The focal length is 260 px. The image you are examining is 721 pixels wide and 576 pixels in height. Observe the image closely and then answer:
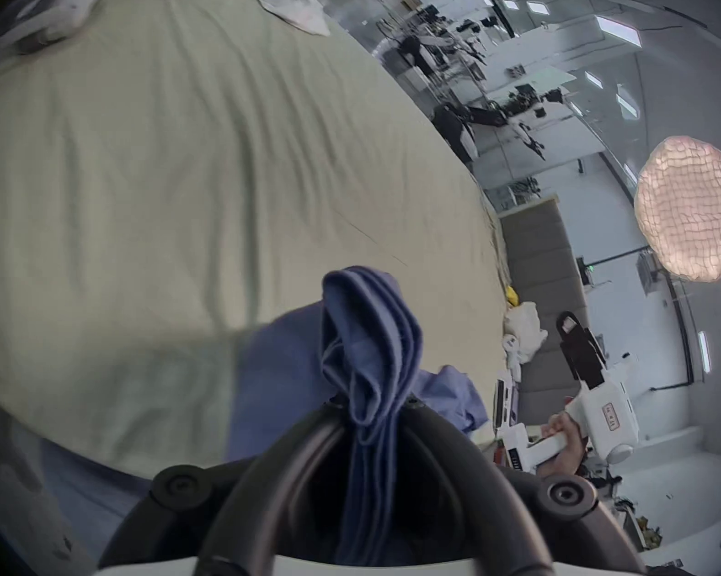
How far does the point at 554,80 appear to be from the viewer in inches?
83.65

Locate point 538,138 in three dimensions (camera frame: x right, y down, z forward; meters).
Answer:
(2.253, -1.912, 2.405)

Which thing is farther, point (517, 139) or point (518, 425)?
point (517, 139)

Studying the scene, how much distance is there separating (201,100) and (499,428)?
1078 millimetres

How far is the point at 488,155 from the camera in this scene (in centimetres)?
297.1

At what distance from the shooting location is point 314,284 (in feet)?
1.054

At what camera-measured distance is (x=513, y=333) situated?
86.6cm

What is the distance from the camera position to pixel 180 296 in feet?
0.671

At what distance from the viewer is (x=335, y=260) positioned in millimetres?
354

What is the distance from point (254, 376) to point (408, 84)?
345.8 cm

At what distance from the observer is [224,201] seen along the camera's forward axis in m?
0.253

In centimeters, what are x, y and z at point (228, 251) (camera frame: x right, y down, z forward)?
(-13.8, -3.7, 24.8)

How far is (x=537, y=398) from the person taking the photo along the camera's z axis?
32.68 inches

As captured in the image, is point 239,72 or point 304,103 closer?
point 239,72

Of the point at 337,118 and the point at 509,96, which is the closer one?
the point at 337,118

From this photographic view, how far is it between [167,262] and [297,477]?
9.06 inches

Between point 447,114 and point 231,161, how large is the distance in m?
2.664

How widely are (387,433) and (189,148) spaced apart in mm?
327

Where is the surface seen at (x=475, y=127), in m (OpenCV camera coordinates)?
(1.862, -2.648, 3.435)

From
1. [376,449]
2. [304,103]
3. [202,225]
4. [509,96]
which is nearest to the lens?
[376,449]

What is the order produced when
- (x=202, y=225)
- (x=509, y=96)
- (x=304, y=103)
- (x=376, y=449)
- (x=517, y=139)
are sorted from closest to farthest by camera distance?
(x=376, y=449), (x=202, y=225), (x=304, y=103), (x=509, y=96), (x=517, y=139)

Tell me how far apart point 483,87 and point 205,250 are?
14.747ft

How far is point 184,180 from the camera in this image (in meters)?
0.221
